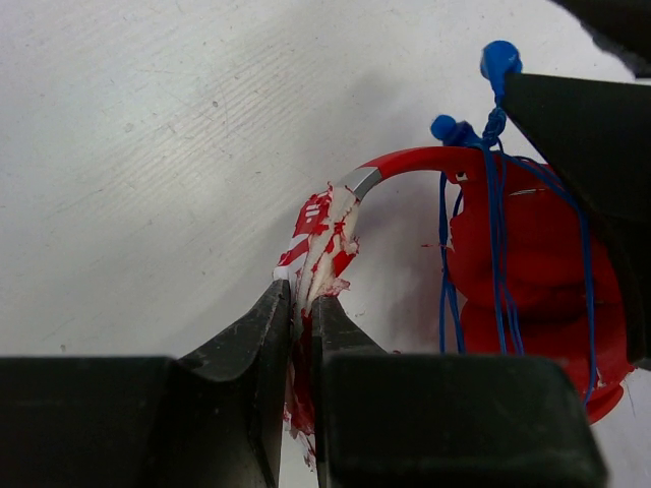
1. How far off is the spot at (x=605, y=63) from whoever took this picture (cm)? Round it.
28 centimeters.
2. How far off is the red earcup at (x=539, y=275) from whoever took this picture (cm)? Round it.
16 centimeters.
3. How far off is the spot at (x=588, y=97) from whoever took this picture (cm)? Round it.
15 centimeters.
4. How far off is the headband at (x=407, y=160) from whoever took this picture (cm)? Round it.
15 centimeters.
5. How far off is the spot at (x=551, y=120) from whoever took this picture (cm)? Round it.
15 centimeters.
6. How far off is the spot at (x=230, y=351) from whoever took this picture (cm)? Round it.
8 centimeters.
